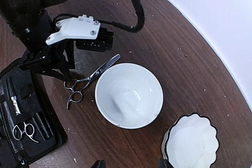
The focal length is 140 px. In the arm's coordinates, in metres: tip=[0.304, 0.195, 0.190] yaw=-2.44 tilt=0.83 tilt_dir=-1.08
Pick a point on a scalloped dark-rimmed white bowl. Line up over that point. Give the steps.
Scalloped dark-rimmed white bowl: pixel (192, 146)
Where the gripper would land: (111, 153)
Error right in the image: about 0.178 m
Error up in the image: about 0.005 m
Image right, in the arm's axes = (cos(yaw), sin(yaw)) = (cos(-2.44), sin(-2.44)) = (-0.764, -0.645)
Image up, in the arm's axes = (-sin(yaw), cos(yaw)) = (0.645, -0.764)
Move = error right * image right + error up * image up = 0.178 * (-0.764, -0.645) + 0.005 * (0.645, -0.764) = (-0.133, -0.119) m
Target = tip + move = (0.304, 0.195) + (-0.133, -0.119) = (0.171, 0.076) m
Length of the move = sqrt((-0.133)^2 + (-0.119)^2) = 0.178 m
Lined up to begin with (within 0.02 m)? 0.178 >= 0.02, so no
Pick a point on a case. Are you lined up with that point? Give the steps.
Case: pixel (20, 117)
Where the gripper would land: (111, 153)
Error right in the image: about -0.194 m
Error up in the image: about 0.053 m
Image right, in the arm's axes = (cos(yaw), sin(yaw)) = (cos(-2.44), sin(-2.44)) = (-0.764, -0.645)
Image up, in the arm's axes = (-sin(yaw), cos(yaw)) = (0.645, -0.764)
Move = error right * image right + error up * image up = -0.194 * (-0.764, -0.645) + 0.053 * (0.645, -0.764) = (0.182, 0.085) m
Target = tip + move = (0.304, 0.195) + (0.182, 0.085) = (0.486, 0.280) m
Length of the move = sqrt(0.182^2 + 0.085^2) = 0.201 m
Lined up (within 0.02 m)? 0.201 >= 0.02, so no
